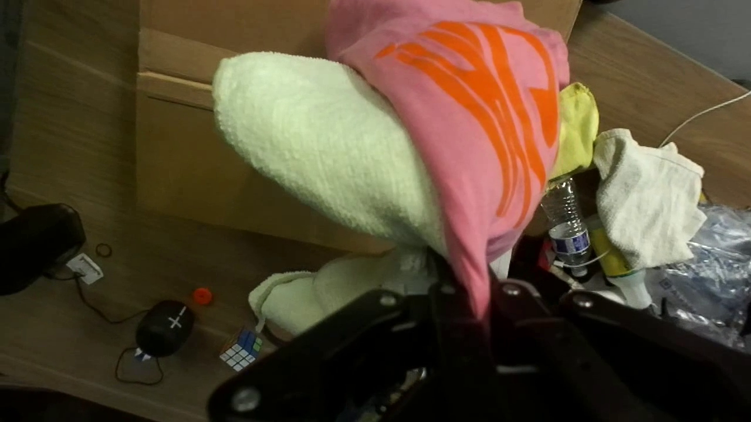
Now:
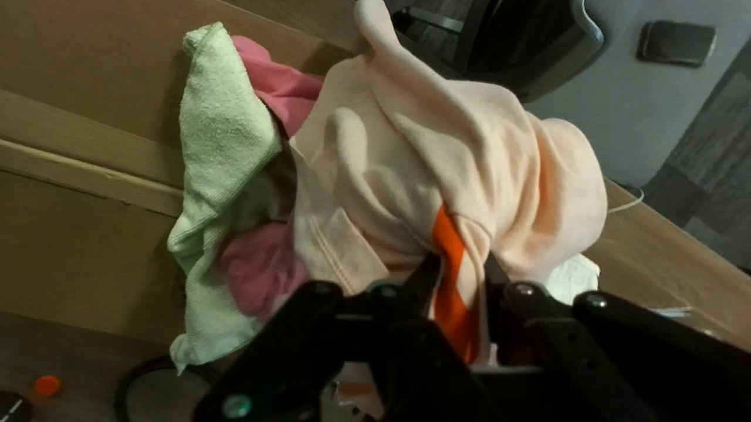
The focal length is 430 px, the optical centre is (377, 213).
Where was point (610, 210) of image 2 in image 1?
[716, 106]
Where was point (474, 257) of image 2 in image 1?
moved
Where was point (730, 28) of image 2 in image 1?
out of view
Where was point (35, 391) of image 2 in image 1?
[194, 300]
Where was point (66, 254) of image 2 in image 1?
[225, 169]
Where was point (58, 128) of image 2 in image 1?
[212, 62]
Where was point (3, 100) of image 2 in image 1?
[171, 43]
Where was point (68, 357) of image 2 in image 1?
[215, 272]
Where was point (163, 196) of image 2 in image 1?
hidden
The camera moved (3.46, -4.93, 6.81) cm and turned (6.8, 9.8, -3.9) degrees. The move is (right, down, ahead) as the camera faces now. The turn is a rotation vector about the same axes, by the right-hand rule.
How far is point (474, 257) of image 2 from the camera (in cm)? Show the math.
Match in image 1: it moved, so can't triangulate
Estimated depth ≈ 14.8 cm
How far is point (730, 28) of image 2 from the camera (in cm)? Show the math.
Match in image 1: out of view, so can't triangulate
Estimated depth ≈ 90.6 cm
